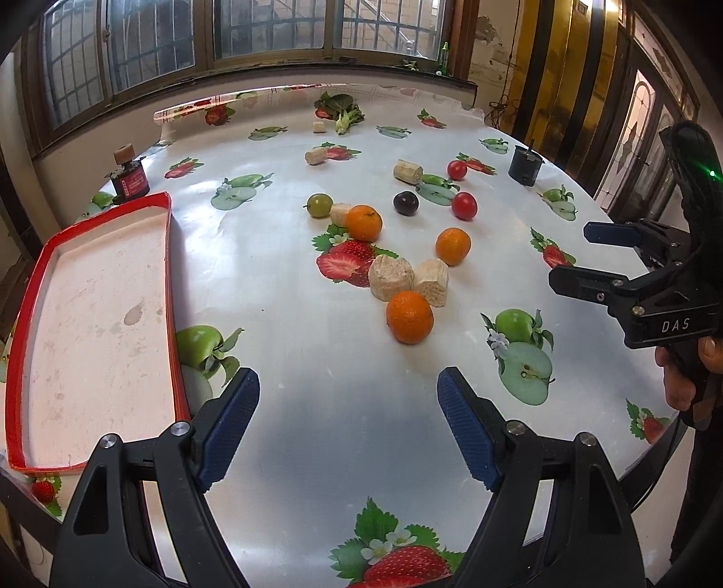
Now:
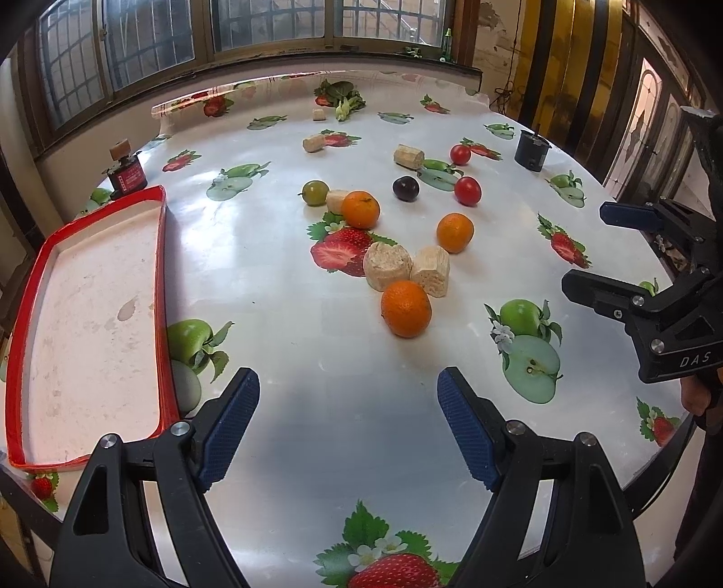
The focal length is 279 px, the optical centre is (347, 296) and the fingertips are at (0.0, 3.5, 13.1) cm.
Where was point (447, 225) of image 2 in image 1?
[445, 239]
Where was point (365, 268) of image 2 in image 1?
[370, 279]
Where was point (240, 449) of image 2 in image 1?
[242, 449]
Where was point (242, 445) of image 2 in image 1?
[244, 445]
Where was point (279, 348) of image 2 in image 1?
[287, 354]
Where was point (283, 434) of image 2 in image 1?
[291, 436]
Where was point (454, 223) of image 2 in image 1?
[453, 237]
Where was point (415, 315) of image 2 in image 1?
[419, 323]
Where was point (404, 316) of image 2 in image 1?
[408, 324]
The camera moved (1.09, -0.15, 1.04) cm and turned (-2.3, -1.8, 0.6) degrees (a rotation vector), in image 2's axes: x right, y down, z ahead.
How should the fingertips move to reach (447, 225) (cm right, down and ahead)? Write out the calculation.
Same point in image 1: (445, 239)
Lens distortion: small
Corrected for the turn = (445, 239) rotated by (2.3, 1.8, -0.6) degrees = (455, 225)
Shift in x = 455 - 447 = 8 px, too small to triangulate
Depth: about 22.3 cm
Right of the camera: about 8.5 cm
Down from the camera: about -6.1 cm
Offset = (right, down, depth) - fingertips = (8.5, -6.1, 22.3) - (0.0, 3.5, 13.1) = (8.5, -9.6, 9.2) cm
Would closing now pinch that exact spot? no
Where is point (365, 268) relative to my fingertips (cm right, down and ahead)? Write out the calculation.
Same point in image 1: (370, 279)
Lens distortion: small
Corrected for the turn = (370, 279) rotated by (2.3, 1.8, -0.6) degrees = (379, 267)
Shift in x = 379 - 365 = 14 px
Pixels from centre = 379 - 347 = 32 px
Depth = (focal length * move right - pixels from centre * move ahead) / shift = (279 * 1.09 - 32 * 1.04) / 14 = (304.11 - 33.28) / 14 = 270.83 / 14 = 19.3 cm
Right of the camera = (x - centre x) * depth / focal length = (365 - 347) * 19.3 / 279 = 1.2 cm
Down from the camera = (y - centre y) * depth / focal length = (268 - 296) * 19.3 / 279 = -1.9 cm
Offset = (right, down, depth) - fingertips = (1.2, -1.9, 19.3) - (0.0, 3.5, 13.1) = (1.2, -5.4, 6.2) cm
Would closing now pinch that exact spot? no
